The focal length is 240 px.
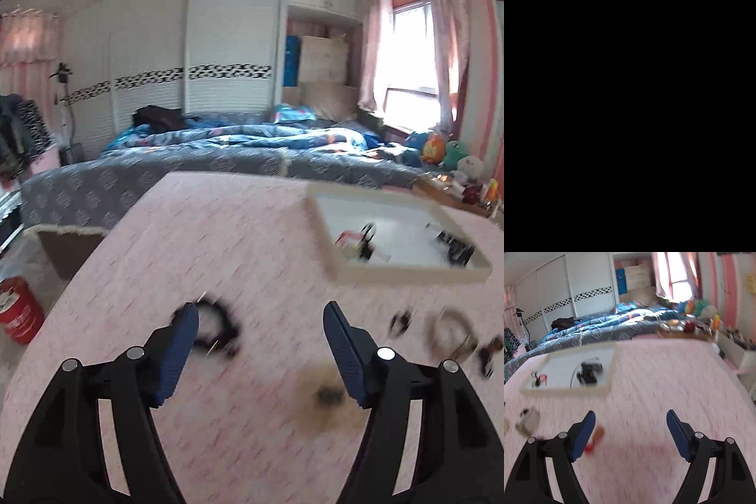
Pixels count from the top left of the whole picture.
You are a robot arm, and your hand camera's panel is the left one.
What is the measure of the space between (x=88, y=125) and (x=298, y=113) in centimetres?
261.1

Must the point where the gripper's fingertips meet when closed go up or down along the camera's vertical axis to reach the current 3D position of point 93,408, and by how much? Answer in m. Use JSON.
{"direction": "down", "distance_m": 0.021}

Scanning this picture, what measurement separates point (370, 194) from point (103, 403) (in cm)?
54.8

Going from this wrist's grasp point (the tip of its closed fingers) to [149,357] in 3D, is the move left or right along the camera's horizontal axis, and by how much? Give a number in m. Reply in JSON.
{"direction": "left", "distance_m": 0.040}

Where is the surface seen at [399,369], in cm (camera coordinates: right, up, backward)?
(4.8, -3.9, -6.1)

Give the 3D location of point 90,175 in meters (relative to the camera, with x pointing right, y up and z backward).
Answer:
(-0.641, 0.297, -0.755)

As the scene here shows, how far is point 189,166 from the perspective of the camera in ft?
2.549

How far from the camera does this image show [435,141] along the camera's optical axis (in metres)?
1.079

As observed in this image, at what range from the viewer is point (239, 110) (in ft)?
7.650

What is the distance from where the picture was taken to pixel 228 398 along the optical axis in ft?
0.566

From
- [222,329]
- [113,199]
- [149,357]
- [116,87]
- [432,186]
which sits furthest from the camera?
[116,87]

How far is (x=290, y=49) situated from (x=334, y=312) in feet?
10.049

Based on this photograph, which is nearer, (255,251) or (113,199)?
(255,251)

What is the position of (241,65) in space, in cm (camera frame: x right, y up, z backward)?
(-13.4, 200.5, -201.2)

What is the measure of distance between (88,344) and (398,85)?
2.748 metres

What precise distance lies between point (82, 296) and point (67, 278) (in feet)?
4.051

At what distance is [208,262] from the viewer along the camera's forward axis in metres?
0.303

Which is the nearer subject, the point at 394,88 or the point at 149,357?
the point at 149,357

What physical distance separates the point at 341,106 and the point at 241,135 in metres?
1.428

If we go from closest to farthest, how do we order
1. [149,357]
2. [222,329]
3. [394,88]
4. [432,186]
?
[149,357], [222,329], [432,186], [394,88]

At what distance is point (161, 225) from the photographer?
36.5 cm

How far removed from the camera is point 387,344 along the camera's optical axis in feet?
0.694

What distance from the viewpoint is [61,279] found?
110.7 centimetres

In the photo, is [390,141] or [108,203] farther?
[390,141]

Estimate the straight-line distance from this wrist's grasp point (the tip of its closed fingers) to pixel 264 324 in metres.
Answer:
0.111

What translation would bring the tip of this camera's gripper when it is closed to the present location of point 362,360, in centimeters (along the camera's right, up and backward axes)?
(3.4, -0.6, 6.1)

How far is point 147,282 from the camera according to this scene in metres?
0.270
